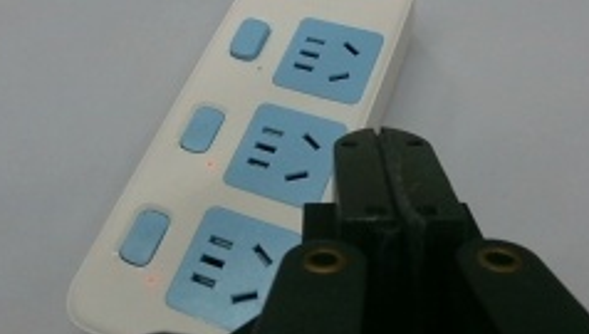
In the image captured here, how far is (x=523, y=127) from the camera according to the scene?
0.209 meters

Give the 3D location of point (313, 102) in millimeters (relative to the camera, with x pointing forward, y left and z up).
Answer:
(192, -7, 23)

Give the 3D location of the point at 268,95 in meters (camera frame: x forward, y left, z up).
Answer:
(0.196, 0.009, 0.026)

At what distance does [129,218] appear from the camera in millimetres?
183

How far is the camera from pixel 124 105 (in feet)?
0.792

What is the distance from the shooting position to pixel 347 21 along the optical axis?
0.678ft

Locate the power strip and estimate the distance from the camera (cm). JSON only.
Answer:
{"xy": [246, 147], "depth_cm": 18.8}

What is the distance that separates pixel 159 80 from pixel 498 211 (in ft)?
0.509

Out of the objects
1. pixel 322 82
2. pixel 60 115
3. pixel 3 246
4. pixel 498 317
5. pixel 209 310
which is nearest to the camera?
pixel 498 317

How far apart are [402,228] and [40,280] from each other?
172 millimetres

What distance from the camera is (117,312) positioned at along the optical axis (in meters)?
0.169

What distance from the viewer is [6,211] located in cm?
22.5

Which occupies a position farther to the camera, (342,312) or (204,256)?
(204,256)

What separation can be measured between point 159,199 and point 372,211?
11.5 cm

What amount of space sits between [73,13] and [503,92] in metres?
0.210

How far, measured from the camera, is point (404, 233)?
81mm

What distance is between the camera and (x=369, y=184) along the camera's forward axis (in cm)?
9.3

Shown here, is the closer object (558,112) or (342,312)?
(342,312)
